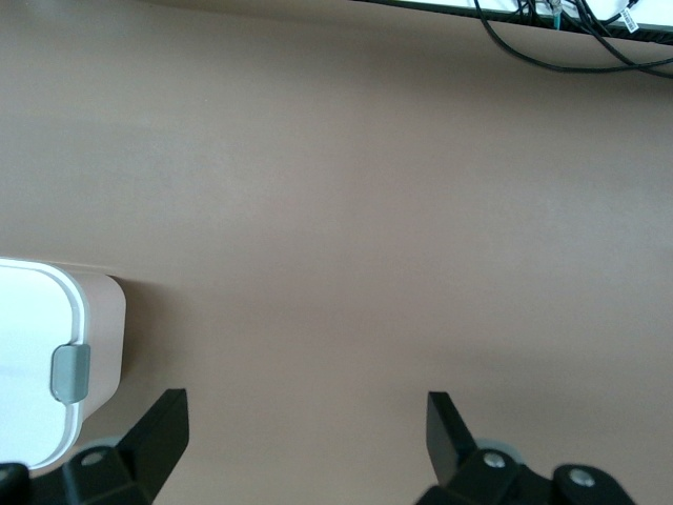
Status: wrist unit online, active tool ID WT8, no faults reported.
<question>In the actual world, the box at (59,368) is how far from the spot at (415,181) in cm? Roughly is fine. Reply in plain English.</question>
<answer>A string stretched from the box at (59,368) to the spot at (415,181) would measure 50 cm.</answer>
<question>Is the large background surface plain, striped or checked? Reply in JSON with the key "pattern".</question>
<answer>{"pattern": "plain"}</answer>
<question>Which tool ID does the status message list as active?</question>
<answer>The active tool ID is WT8.</answer>
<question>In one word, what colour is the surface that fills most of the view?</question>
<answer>Beige</answer>
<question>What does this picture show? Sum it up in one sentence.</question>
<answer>A white container with a grey latch sits on a plain beige surface, with black gripper parts along the bottom edge and dark cables at the top right.</answer>
